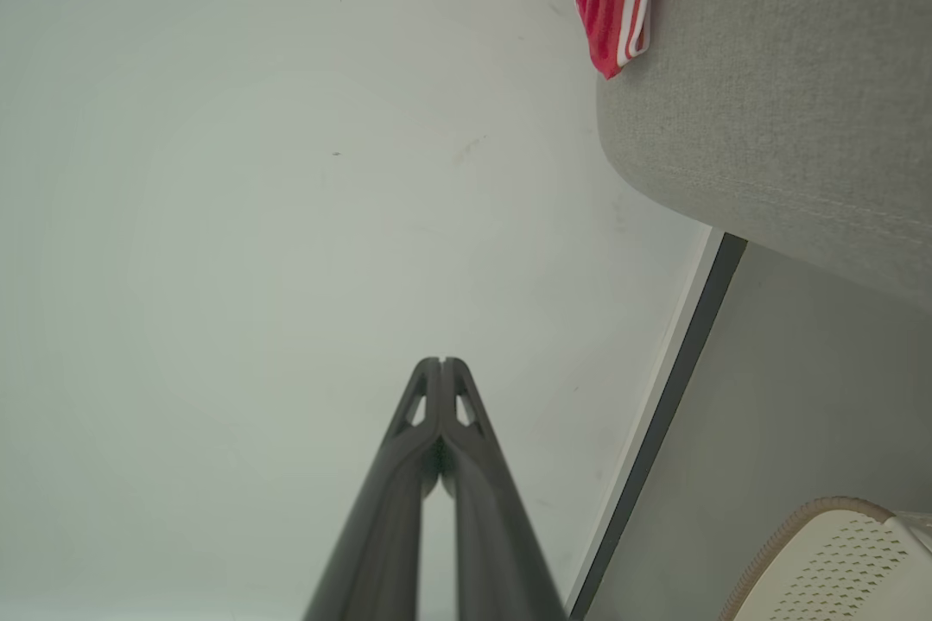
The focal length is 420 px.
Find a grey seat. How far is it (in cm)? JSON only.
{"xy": [799, 118], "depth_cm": 17.4}
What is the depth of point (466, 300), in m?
0.63
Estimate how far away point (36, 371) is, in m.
0.64
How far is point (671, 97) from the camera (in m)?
0.26
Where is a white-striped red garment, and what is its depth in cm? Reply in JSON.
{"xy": [618, 49], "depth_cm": 26.8}
